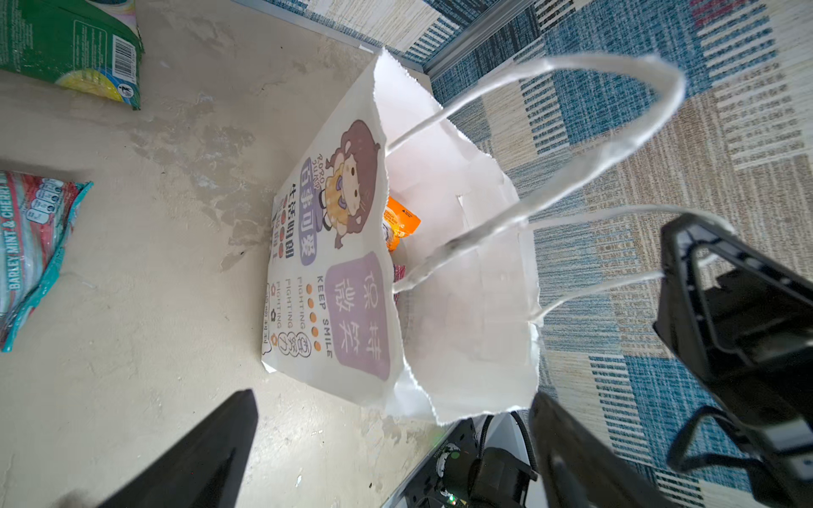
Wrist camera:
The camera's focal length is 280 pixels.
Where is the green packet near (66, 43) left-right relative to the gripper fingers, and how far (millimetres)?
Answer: Roughly 284 millimetres to the left for the green packet near (66, 43).
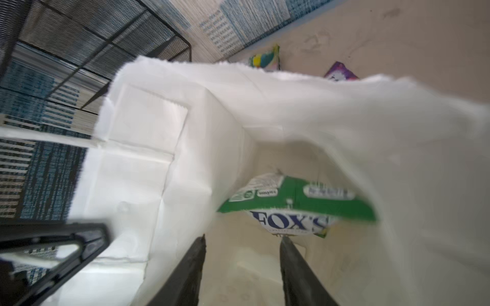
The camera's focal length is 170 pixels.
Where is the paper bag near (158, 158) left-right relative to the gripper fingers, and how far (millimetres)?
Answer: Roughly 61 millimetres to the left for the paper bag near (158, 158).
